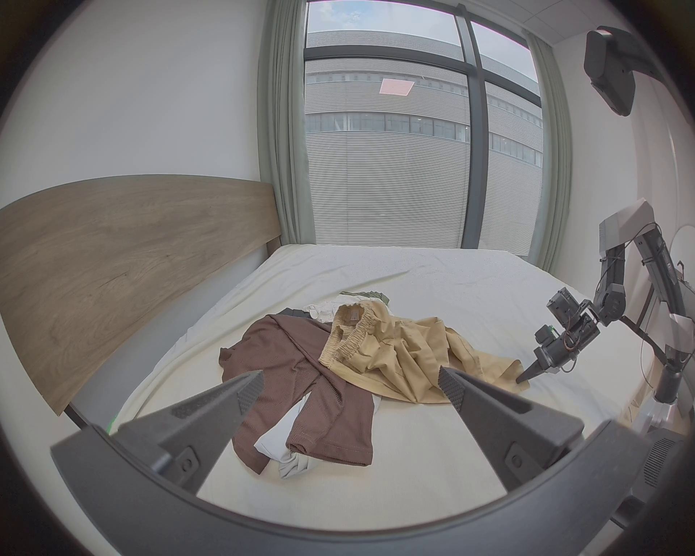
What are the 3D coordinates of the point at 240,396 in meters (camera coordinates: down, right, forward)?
(0.053, -0.048, 0.068)

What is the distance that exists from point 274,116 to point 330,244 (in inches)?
42.06

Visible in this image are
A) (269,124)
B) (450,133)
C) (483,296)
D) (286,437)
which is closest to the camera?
(286,437)

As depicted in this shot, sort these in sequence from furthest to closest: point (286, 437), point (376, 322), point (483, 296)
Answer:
point (483, 296), point (376, 322), point (286, 437)

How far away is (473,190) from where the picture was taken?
1299 millimetres

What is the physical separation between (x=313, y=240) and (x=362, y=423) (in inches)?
51.62

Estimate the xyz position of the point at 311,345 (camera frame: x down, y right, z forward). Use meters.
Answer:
(0.152, -0.079, 0.405)

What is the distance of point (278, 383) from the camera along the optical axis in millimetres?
318

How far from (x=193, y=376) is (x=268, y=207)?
43.70 inches

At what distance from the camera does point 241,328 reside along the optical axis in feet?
1.642

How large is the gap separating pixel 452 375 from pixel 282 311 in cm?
53.6

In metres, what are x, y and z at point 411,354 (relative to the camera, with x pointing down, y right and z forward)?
(0.156, 0.131, 0.353)

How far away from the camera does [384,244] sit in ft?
5.127

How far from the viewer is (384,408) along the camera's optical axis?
1.021ft

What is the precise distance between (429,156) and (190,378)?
1855mm

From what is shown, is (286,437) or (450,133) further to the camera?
(450,133)

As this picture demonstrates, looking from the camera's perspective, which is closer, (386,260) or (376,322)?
(376,322)

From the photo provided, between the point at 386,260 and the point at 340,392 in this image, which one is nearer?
the point at 340,392

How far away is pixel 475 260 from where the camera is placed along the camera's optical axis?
1105 mm

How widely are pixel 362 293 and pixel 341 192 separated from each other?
3.420ft

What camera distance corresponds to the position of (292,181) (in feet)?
3.900

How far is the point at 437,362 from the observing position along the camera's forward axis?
1.052 ft

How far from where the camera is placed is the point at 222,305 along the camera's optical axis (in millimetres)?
601
